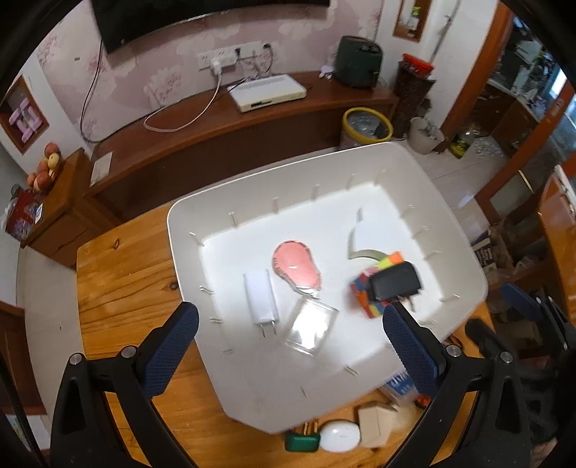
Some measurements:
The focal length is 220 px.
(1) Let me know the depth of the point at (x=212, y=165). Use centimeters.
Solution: ~98.0 cm
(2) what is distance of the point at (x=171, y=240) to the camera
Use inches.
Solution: ~7.5 in
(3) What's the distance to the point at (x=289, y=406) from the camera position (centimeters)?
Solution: ~17.5 cm
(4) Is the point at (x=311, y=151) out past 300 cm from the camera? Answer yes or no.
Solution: No
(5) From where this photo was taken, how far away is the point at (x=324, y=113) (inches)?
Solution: ~37.2 in
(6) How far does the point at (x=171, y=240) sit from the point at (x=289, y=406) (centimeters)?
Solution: ~20.0 cm
